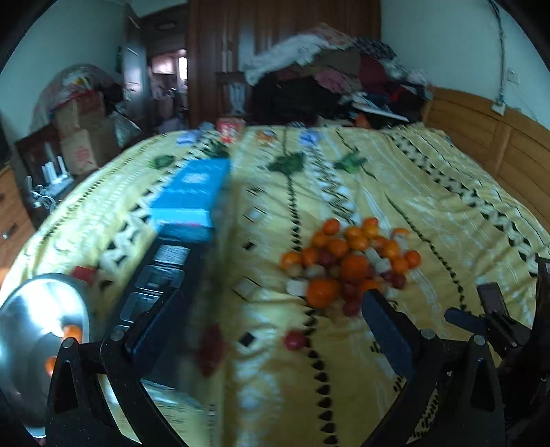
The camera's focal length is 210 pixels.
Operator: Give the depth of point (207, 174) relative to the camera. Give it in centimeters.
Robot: ~31.5cm
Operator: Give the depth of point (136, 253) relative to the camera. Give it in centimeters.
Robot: ~35.8cm
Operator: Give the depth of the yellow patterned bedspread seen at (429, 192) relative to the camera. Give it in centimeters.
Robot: ~60.2cm
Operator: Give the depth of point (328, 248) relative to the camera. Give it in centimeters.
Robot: ~37.1cm
